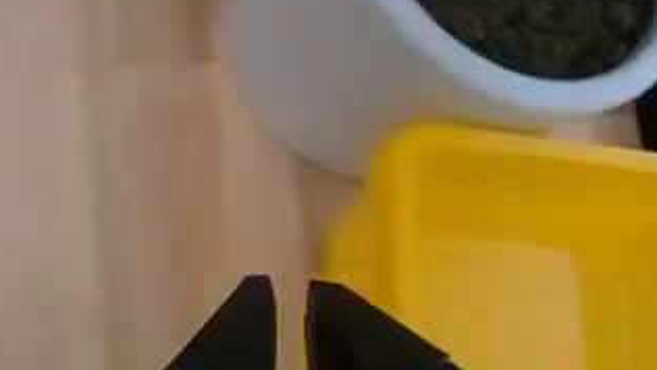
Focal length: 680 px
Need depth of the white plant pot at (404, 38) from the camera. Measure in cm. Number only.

13

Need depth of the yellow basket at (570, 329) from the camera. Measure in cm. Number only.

22

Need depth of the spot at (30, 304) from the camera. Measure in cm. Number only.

16

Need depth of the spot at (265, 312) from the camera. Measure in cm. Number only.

9

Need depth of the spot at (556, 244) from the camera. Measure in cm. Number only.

22

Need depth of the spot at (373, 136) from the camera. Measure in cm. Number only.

16

